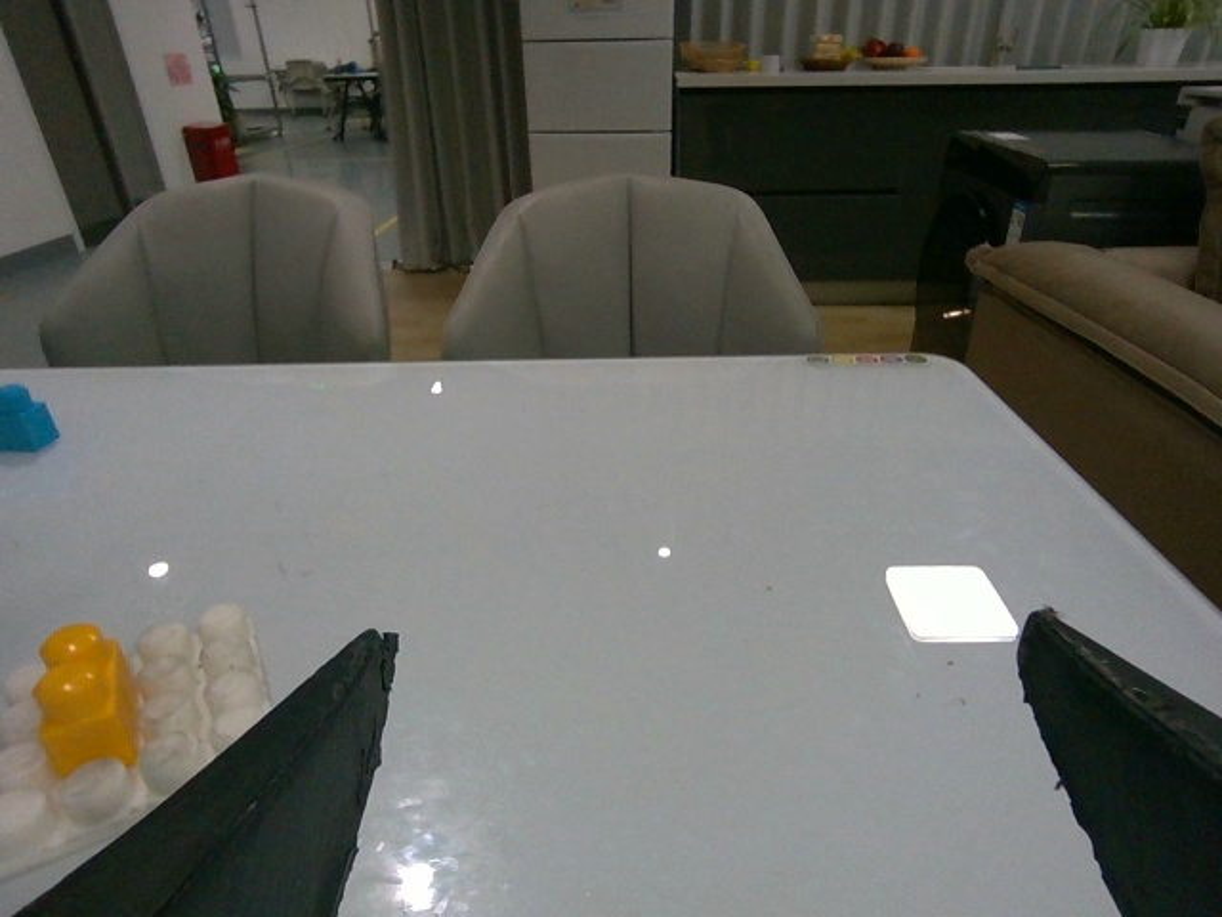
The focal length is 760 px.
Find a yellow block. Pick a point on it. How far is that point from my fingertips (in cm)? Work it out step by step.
Where the fingertips would meet: pixel (671, 638), depth ≈ 10.0 cm
Yellow block: pixel (83, 694), depth ≈ 35.9 cm
Ahead = object depth - fingertip depth = 35.9 - 10.0 = 25.9 cm
Right of the fingertips ≈ -26.0 cm
Down from the fingertips ≈ 8.6 cm
Distance = sqrt(ahead^2 + right^2 + down^2) = sqrt(25.9^2 + (-26.0)^2 + 8.6^2) = 37.7 cm
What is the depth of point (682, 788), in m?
0.389
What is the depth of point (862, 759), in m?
0.402
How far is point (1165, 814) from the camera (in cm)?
7.6
